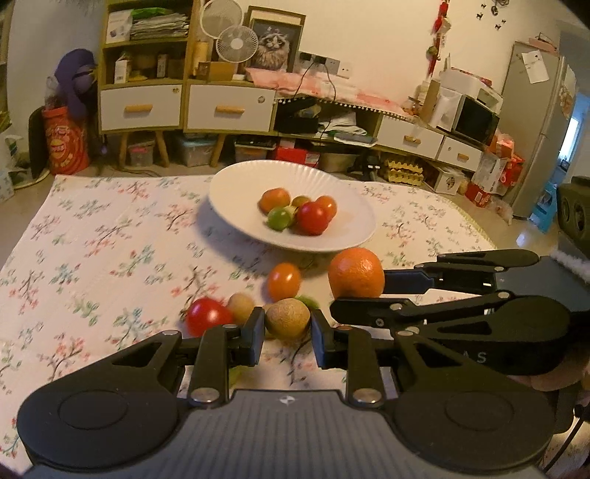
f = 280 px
1. Tell me how far into the scene the microwave sits, measured from the camera.
47.7 inches
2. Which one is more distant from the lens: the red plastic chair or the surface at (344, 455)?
There isn't a red plastic chair in this view.
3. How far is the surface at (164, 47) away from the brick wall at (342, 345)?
I can't find the brick wall in this picture.
4. Between the surface at (445, 366) and the surface at (450, 338), which is at greater depth?
The surface at (450, 338)
5. Nearer to camera: the surface at (234, 451), or the surface at (155, 190)?
The surface at (234, 451)
6. At which pixel can you see a pale wall, and how far away, in inches?
(387, 33), 42.4 inches
7. How far does the camera sit from the low sideboard at (416, 136)?
49.7 inches
